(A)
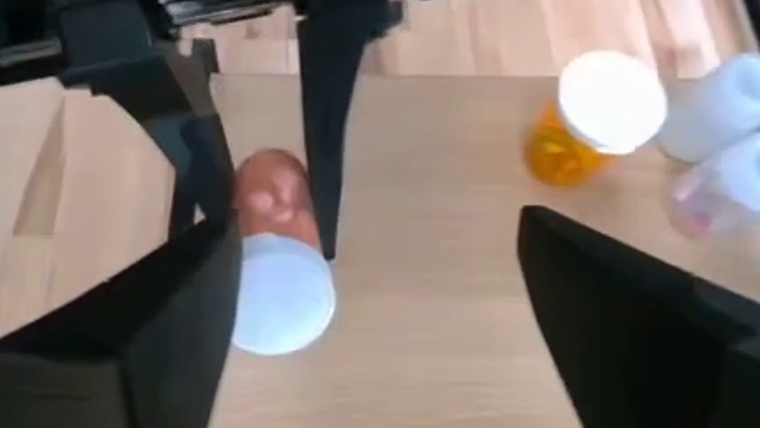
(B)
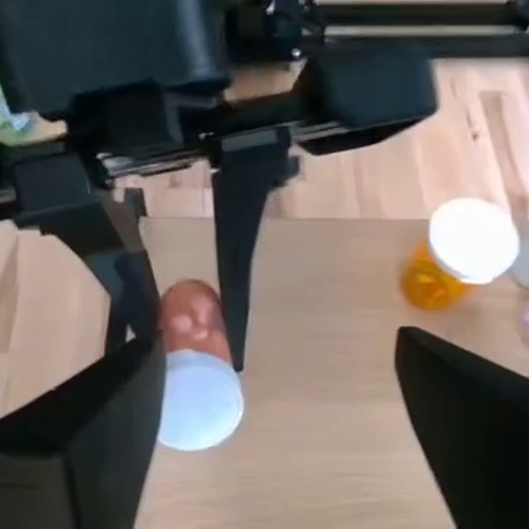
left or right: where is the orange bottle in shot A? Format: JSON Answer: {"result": "right"}
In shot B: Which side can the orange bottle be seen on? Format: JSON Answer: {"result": "right"}
